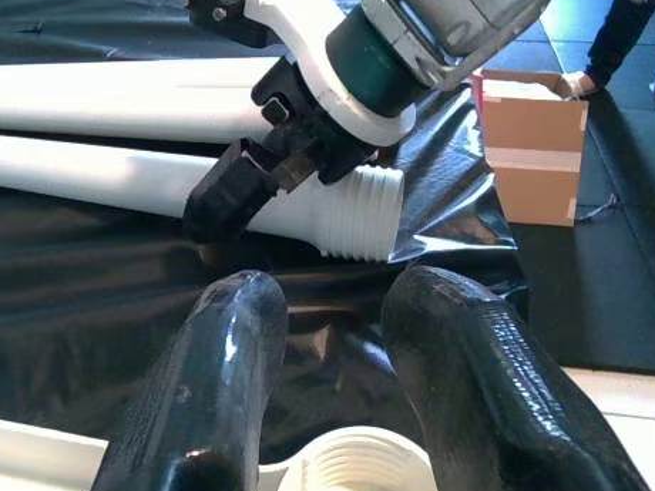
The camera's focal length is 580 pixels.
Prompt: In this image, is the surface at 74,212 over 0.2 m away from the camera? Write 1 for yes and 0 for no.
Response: 1

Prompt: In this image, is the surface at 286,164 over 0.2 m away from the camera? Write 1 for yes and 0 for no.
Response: 1

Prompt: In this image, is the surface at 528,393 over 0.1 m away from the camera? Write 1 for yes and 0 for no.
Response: 0

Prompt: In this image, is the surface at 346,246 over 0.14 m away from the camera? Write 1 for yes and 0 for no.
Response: 1

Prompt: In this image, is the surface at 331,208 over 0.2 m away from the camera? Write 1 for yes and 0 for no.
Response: 1

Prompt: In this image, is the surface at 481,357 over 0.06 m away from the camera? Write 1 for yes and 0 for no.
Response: 1

